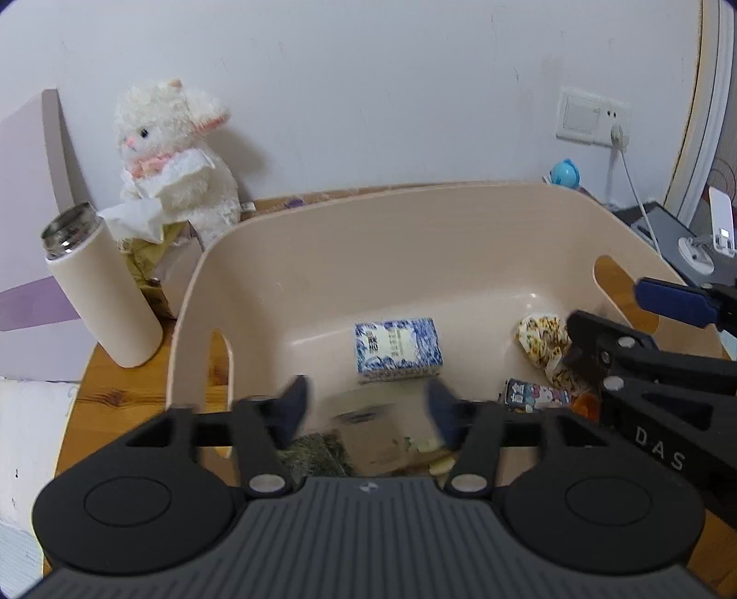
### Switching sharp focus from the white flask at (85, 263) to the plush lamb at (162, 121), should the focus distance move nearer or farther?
Farther.

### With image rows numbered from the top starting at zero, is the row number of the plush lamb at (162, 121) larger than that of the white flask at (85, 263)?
No.

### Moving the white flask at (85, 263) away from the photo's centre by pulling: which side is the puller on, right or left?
Left.

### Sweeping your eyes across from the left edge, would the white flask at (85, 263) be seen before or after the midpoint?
Before.

